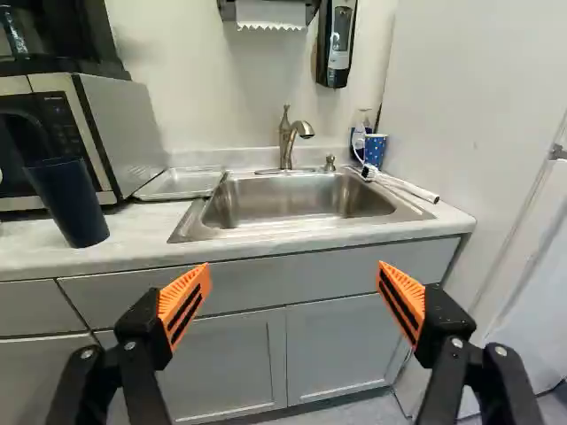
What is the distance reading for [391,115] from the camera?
837 millimetres

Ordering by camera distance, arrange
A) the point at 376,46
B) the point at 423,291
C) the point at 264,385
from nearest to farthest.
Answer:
the point at 423,291 < the point at 264,385 < the point at 376,46

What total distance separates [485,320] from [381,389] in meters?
0.645

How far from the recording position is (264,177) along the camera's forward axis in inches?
33.50

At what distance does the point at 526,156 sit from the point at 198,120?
995 mm

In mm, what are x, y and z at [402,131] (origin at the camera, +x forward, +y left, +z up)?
(775, -410, 336)

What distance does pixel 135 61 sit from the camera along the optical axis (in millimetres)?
734

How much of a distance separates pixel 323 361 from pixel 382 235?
481mm

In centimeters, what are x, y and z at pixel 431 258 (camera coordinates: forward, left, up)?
(55.3, -36.9, -9.4)

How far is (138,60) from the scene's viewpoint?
73.4cm

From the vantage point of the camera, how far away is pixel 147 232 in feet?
1.557

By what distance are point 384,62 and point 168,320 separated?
111.2cm

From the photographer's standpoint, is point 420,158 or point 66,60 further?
point 420,158

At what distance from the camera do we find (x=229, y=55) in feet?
2.530

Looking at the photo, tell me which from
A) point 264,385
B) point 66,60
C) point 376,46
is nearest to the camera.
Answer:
point 66,60

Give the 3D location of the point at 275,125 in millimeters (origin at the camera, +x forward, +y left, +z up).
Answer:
(910, 67, 419)

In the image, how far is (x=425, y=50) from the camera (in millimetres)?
629

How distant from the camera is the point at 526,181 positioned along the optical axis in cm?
40.6

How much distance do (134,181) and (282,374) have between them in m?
0.746

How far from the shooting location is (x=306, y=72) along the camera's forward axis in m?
0.838

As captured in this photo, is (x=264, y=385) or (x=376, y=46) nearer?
(x=264, y=385)

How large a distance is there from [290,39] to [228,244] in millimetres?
816

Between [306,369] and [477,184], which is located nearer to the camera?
[477,184]
